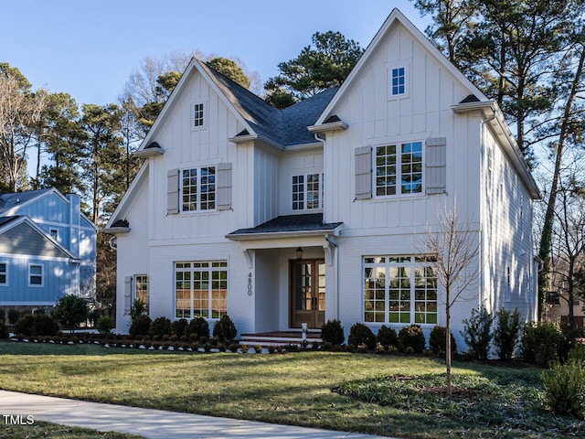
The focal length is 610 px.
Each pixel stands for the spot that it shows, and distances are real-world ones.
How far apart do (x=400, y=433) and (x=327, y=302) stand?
9601 millimetres

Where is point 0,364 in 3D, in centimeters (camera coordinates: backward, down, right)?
(-1190, 284, -573)

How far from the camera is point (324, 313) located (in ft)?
56.1

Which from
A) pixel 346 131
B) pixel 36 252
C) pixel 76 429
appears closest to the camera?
pixel 76 429

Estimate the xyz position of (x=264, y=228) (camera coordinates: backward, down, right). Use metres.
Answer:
(-17.20, 0.25, -0.79)

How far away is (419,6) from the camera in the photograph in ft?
96.8

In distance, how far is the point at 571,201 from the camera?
28781 mm

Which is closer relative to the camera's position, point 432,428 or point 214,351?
point 432,428

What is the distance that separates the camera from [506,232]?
1836 centimetres

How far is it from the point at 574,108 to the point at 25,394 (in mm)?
26200

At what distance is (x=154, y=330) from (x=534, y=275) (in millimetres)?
15384

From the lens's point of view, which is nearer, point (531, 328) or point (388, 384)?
point (388, 384)

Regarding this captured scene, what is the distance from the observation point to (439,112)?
49.6 feet

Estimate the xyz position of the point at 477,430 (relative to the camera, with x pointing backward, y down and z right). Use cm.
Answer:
(-678, 236, 207)

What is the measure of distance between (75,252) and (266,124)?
2066 centimetres

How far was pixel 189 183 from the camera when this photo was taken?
1870cm

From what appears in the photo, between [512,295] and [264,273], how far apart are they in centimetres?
778

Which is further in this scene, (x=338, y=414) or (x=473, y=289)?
(x=473, y=289)

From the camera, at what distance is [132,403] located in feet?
27.0

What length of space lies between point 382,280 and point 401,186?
2.47m

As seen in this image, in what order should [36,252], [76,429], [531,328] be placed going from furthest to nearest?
[36,252]
[531,328]
[76,429]

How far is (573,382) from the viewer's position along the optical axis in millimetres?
7625

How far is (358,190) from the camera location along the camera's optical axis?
1587 centimetres
